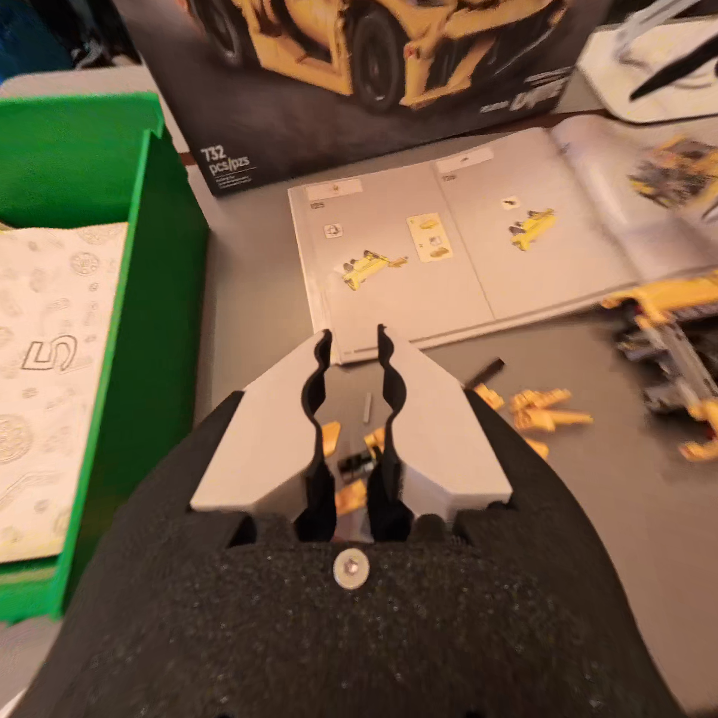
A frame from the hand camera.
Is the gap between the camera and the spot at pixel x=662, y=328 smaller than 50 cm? yes
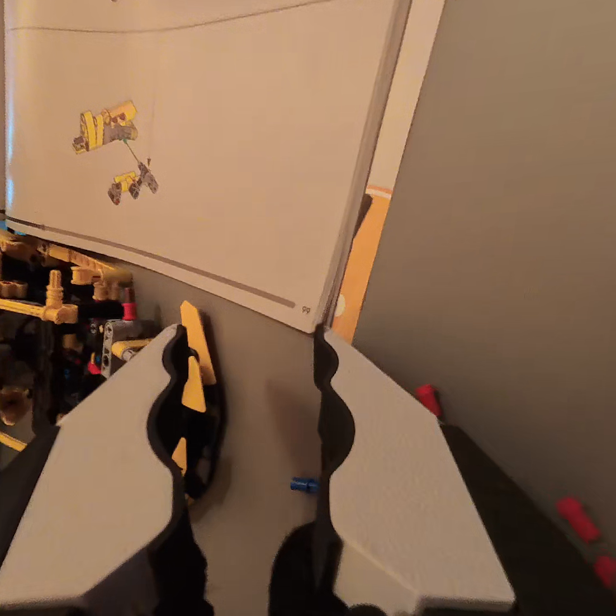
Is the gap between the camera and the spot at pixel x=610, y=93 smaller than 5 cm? no
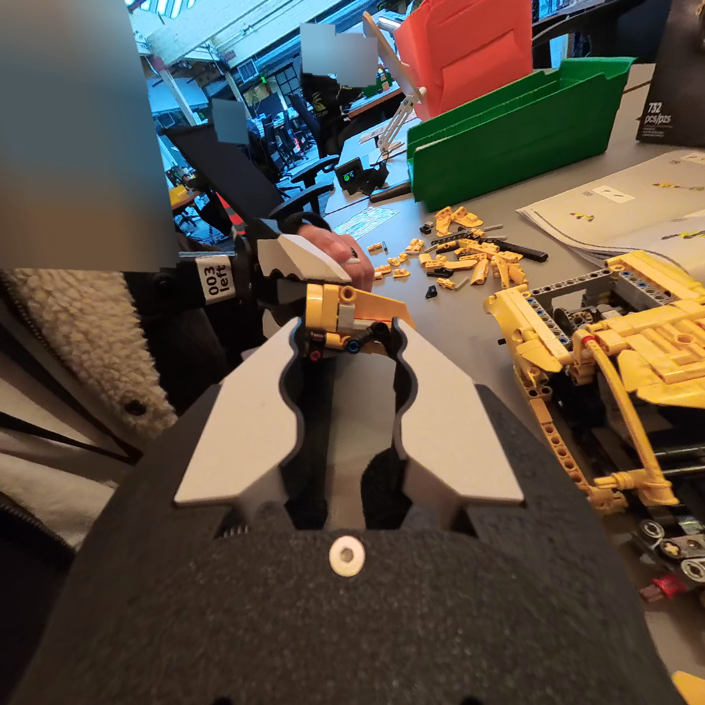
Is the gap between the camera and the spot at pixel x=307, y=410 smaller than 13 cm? no
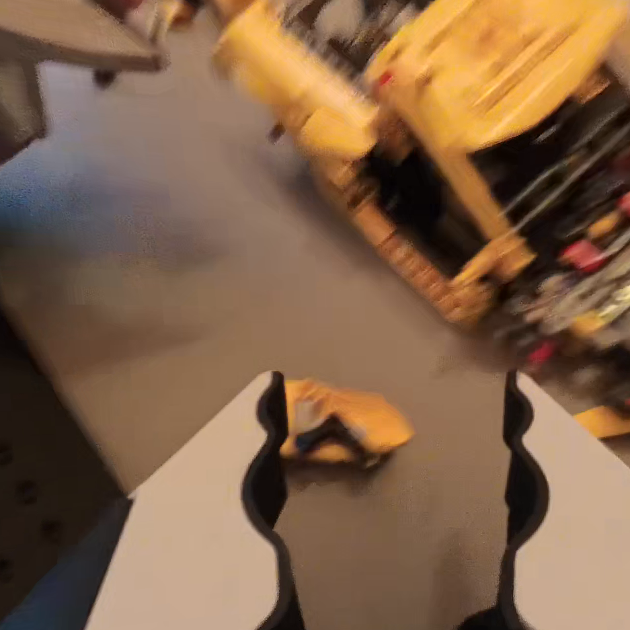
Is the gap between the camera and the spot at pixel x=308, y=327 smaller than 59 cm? yes
